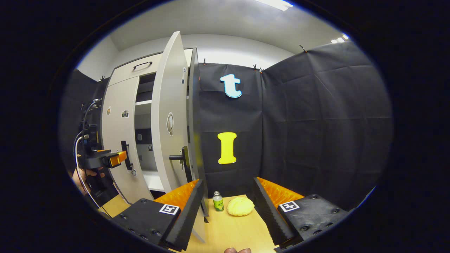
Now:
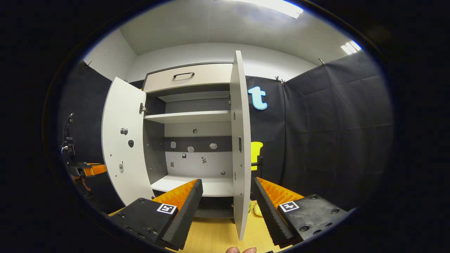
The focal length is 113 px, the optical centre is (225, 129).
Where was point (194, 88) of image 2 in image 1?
[150, 77]
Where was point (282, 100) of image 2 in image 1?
[259, 88]
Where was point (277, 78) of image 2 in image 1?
[255, 66]
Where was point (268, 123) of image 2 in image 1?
[242, 112]
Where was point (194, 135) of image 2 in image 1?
hidden
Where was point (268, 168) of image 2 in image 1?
[242, 162]
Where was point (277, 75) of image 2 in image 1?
[255, 63]
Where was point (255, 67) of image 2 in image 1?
[231, 56]
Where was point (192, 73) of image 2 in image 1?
[149, 62]
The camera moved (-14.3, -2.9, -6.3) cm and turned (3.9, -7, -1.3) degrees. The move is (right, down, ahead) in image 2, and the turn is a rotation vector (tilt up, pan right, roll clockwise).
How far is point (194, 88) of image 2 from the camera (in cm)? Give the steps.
In image 1: (150, 77)
Lens distortion: too large to triangulate
Depth by eye ≈ 52.4 cm
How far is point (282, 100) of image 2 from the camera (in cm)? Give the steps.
In image 1: (259, 88)
Lens distortion: too large to triangulate
Depth by eye ≈ 111.7 cm
